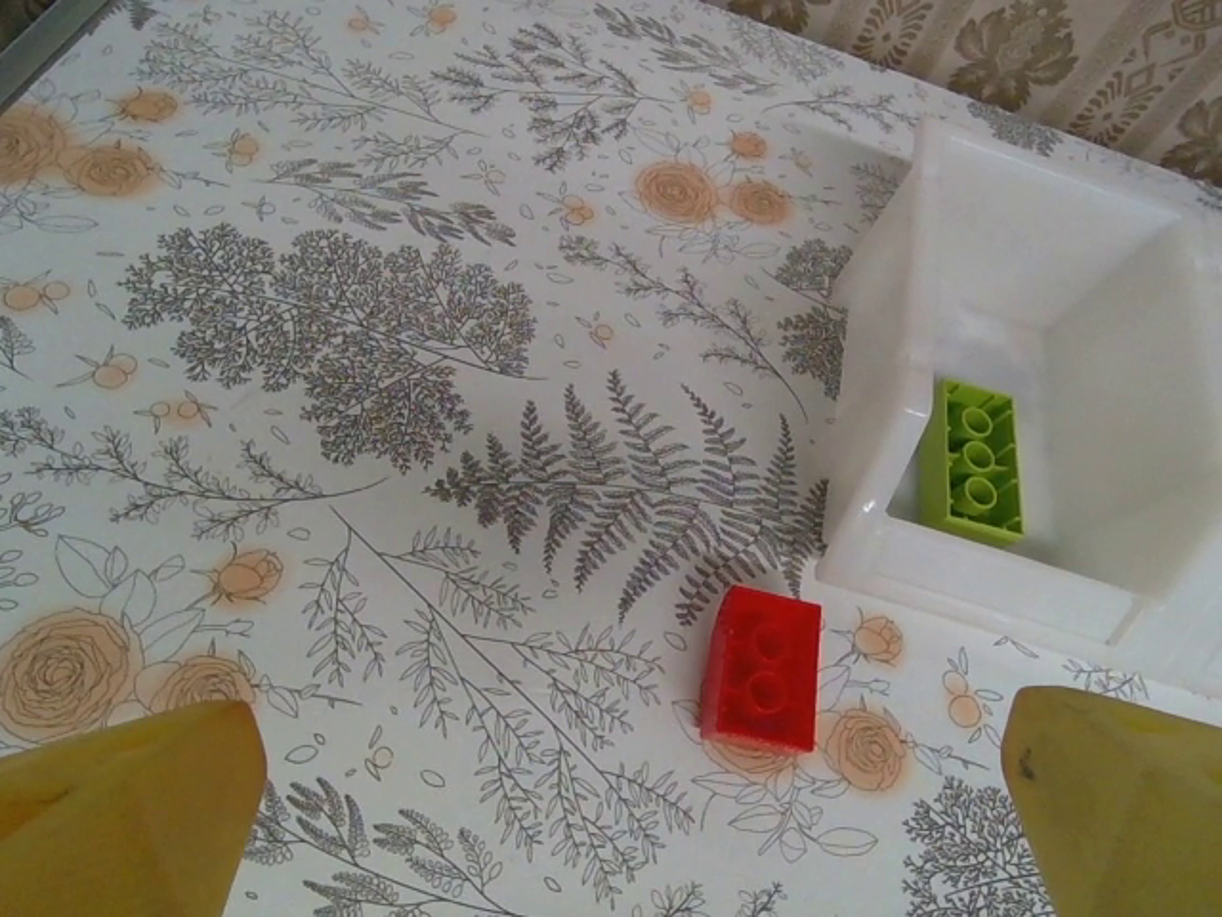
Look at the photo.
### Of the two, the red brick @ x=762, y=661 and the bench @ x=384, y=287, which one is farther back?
bench

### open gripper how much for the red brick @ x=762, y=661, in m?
0.036

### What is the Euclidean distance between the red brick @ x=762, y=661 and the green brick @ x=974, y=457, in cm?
13.0

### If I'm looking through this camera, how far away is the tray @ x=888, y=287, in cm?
27.0

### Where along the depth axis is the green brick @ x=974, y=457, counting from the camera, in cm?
29.7

